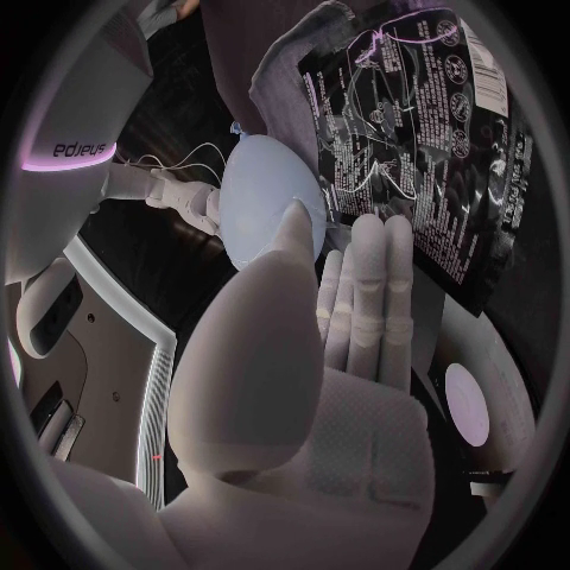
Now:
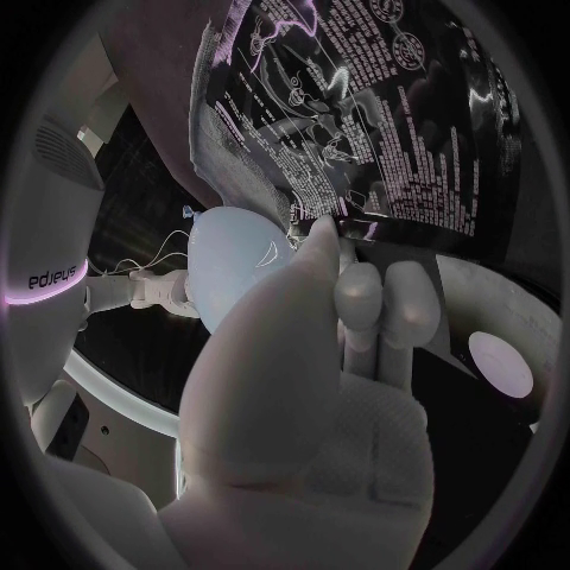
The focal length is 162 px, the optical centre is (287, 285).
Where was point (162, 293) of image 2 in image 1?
[181, 200]
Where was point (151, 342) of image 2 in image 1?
[153, 245]
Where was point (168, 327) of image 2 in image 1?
[173, 234]
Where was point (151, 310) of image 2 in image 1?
[162, 213]
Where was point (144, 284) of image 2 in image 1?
[164, 185]
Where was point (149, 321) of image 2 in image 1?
[156, 223]
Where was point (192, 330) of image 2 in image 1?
[197, 246]
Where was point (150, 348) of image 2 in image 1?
[151, 250]
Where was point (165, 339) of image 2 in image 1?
[168, 245]
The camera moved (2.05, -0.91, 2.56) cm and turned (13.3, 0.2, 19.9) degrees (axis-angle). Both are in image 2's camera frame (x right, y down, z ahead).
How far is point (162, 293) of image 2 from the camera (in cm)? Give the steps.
Same point in image 1: (181, 200)
Lens distortion: too large to triangulate
Estimated depth ~ 41.5 cm
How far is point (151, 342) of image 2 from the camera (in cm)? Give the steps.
Same point in image 1: (153, 245)
Lens distortion: too large to triangulate
Estimated depth ~ 102.8 cm
